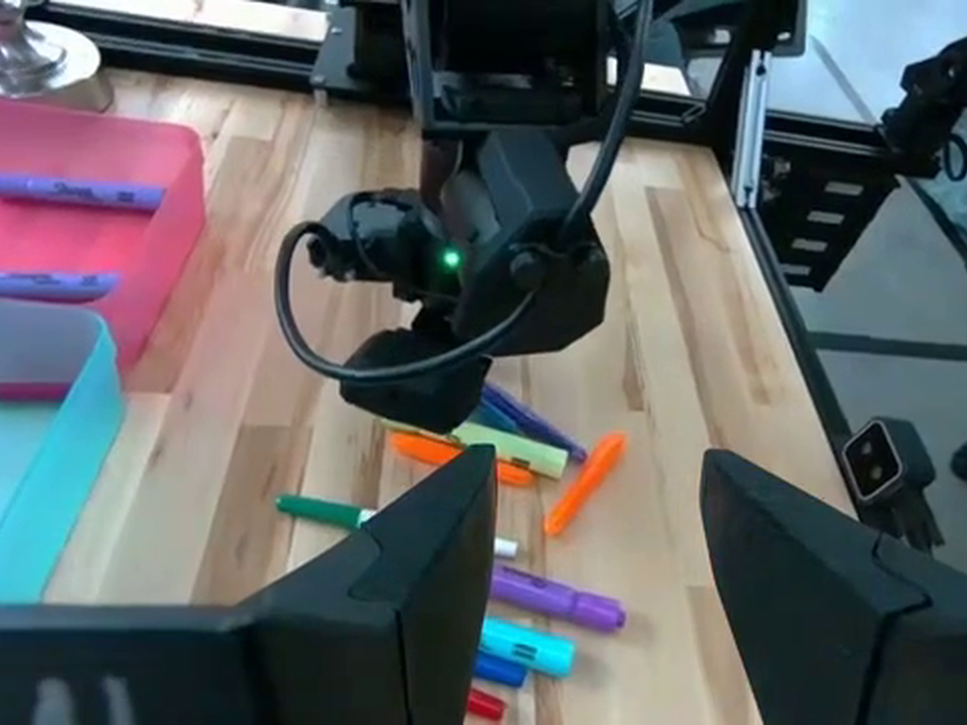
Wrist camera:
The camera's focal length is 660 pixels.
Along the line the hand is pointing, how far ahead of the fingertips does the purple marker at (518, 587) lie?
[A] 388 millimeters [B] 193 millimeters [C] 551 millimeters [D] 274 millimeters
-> B
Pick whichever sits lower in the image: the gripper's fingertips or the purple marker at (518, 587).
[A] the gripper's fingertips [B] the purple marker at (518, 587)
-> B
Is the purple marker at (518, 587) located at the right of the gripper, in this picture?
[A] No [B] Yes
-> A
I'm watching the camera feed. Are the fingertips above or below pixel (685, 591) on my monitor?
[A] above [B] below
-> A
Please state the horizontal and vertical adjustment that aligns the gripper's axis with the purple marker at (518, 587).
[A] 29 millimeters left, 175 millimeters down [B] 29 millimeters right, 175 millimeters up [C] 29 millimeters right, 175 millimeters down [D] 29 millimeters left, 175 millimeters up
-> A
